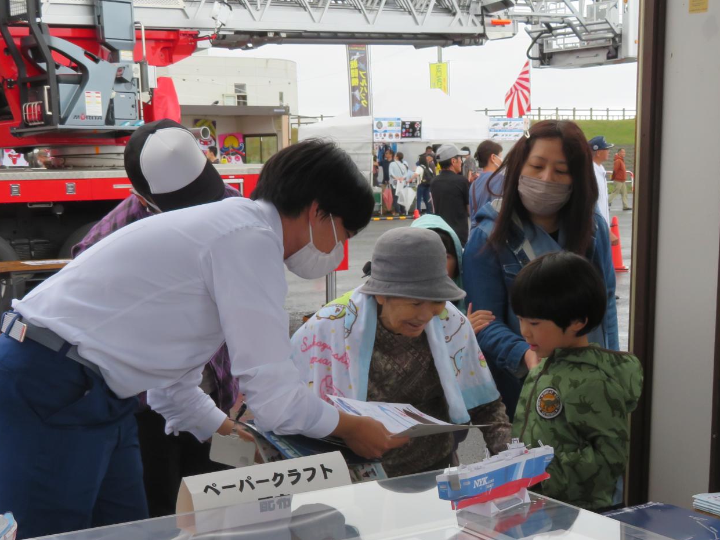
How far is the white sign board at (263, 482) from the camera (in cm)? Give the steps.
Opposite edges: (178, 496), (348, 467)
True span: about 28.1 cm
Span in the image = sqrt((348 - 178)^2 + (496 - 467)^2) = 172 px
Focal length: about 1040 px
Distance = focal length * true span / span in the image = 1040 * 28.1 / 172 = 169.9 cm
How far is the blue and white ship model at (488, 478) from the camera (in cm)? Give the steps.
Opposite edges: (439, 498), (553, 449)
True span: about 20.1 cm
Span in the image = sqrt((553 - 439)^2 + (498 - 449)^2) = 124 px
Distance = focal length * true span / span in the image = 1040 * 20.1 / 124 = 168.6 cm
